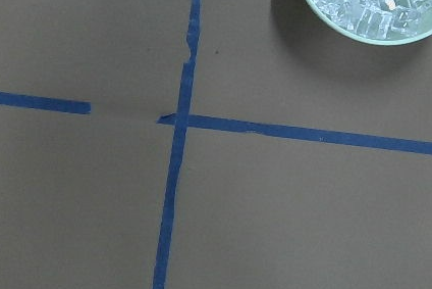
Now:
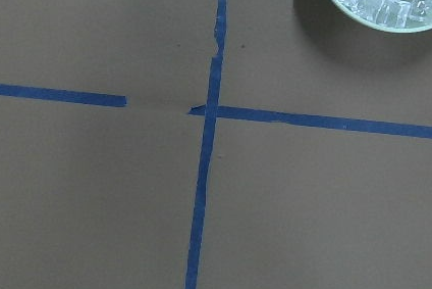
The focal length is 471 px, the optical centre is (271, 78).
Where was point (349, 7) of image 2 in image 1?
[329, 16]
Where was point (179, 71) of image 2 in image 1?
[148, 77]
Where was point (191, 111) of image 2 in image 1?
[160, 120]
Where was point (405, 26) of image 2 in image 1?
[386, 37]
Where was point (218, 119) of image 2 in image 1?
[189, 129]
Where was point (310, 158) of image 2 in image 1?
[284, 171]
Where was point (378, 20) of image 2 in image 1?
[359, 31]
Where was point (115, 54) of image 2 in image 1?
[79, 57]
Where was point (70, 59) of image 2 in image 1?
[29, 61]
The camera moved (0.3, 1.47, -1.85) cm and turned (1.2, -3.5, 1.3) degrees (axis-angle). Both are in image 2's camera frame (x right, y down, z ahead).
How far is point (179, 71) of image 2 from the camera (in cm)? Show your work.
Match in image 1: (148, 77)
Lens distortion: small
With the camera's turn undone = (148, 77) rotated by (-1.2, 3.5, -1.3) degrees = (178, 89)
Shift in y = 89 - 71 = 18 px
Pixels from centre = 89 - 78 = 11 px
Depth = (focal length * move down - pixels from centre * move ahead) / shift = (471 * 1.47 - 11 * (-1.85)) / 18 = (692.37 - (-20.35)) / 18 = 712.72 / 18 = 39.6 cm
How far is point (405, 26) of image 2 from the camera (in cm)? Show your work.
Match in image 1: (386, 37)
Lens distortion: small
With the camera's turn undone = (386, 37) rotated by (-1.2, 3.5, -1.3) degrees = (416, 43)
Shift in y = 43 - 26 = 17 px
Pixels from centre = 43 - 78 = -35 px
Depth = (focal length * move down - pixels from centre * move ahead) / shift = (471 * 1.47 - (-35) * (-1.85)) / 17 = (692.37 - 64.75) / 17 = 627.62 / 17 = 36.9 cm
